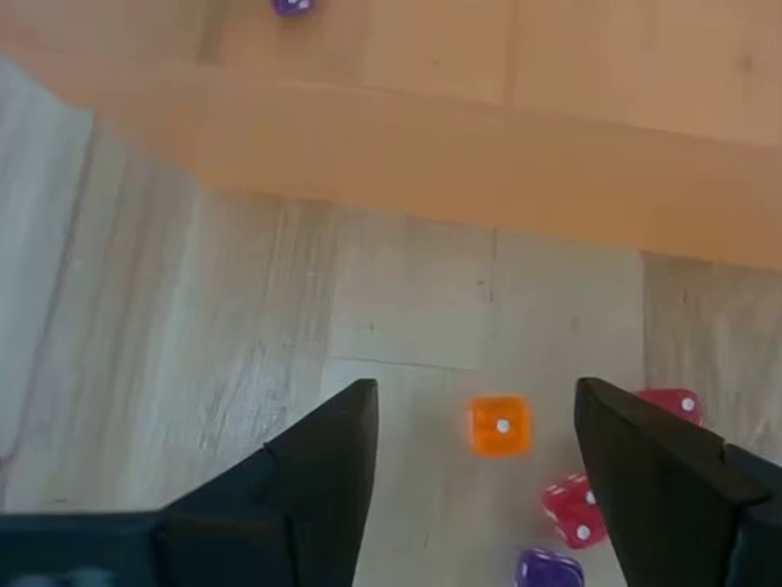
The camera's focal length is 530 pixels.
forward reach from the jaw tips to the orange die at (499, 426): 1.3 centimetres
